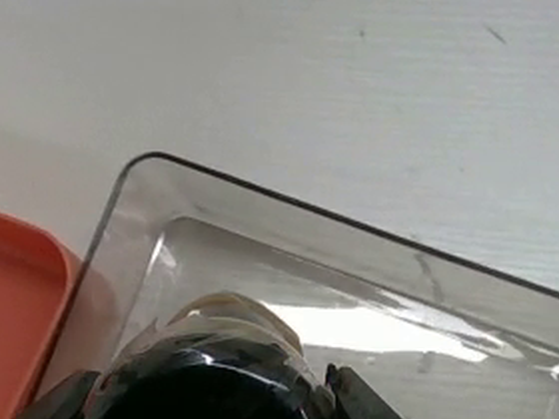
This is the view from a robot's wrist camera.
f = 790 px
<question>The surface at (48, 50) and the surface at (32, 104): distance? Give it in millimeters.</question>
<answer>21 mm.</answer>
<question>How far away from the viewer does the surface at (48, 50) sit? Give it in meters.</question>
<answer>0.280 m.</answer>
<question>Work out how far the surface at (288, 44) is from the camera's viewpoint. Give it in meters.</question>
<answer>0.280 m.</answer>
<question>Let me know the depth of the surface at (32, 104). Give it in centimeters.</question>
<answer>27.5 cm.</answer>
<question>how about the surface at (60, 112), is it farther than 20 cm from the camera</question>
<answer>Yes.</answer>
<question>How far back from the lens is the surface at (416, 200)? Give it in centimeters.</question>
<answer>26.4 cm.</answer>
